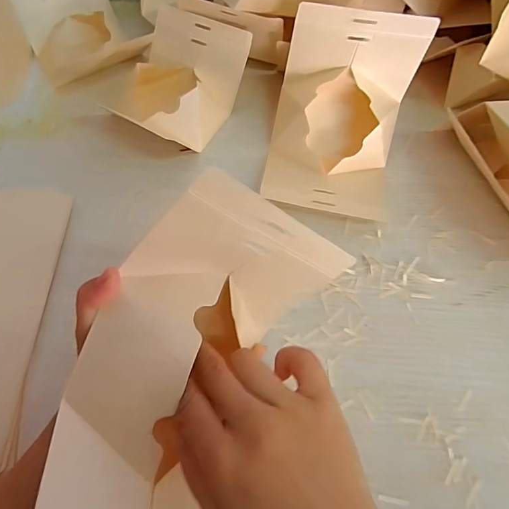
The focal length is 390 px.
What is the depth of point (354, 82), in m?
0.322
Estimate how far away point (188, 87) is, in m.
0.424
